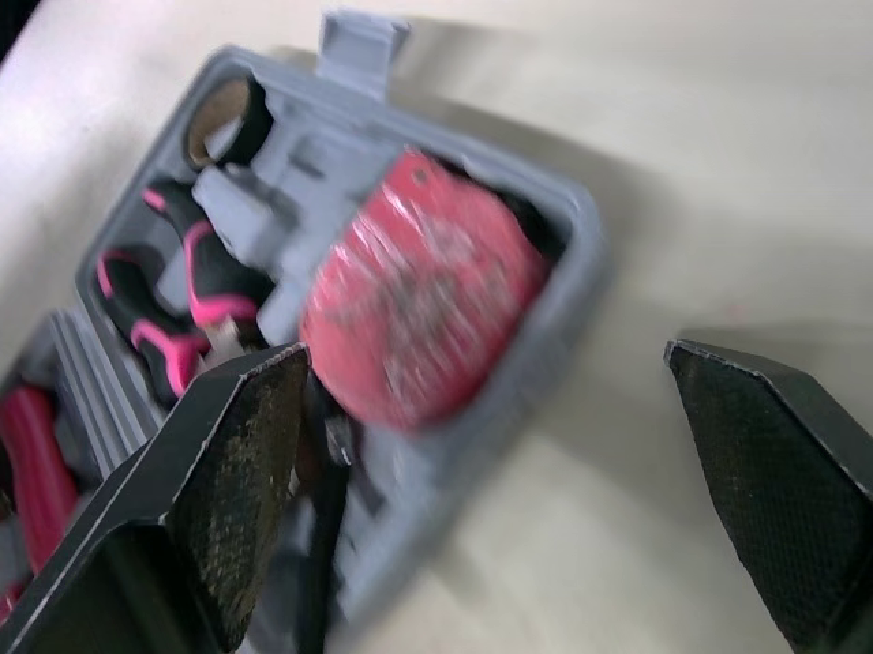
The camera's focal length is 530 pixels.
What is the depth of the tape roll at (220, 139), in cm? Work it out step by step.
Real size: about 3.7 cm
Opposite edges: (200, 169), (258, 85)
Size in pixels = sqrt((258 - 200)^2 + (169 - 85)^2) = 102 px
Distance from the camera = focal length * real size / size in pixels = 530 * 3.7 / 102 = 19.2 cm
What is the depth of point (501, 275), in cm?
10.5
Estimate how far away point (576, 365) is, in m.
0.109
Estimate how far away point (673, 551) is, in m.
0.090
